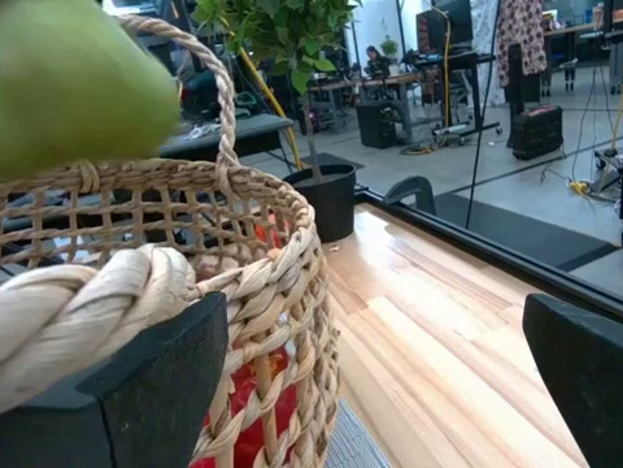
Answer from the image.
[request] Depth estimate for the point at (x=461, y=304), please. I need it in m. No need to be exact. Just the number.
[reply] 0.41
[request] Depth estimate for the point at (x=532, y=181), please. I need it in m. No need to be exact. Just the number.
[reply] 3.57
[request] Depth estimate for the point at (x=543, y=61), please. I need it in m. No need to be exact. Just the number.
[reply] 4.08
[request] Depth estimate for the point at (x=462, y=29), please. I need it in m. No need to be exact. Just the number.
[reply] 4.71
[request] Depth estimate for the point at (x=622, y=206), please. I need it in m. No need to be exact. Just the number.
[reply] 2.41
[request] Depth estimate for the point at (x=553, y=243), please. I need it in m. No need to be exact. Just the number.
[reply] 2.43
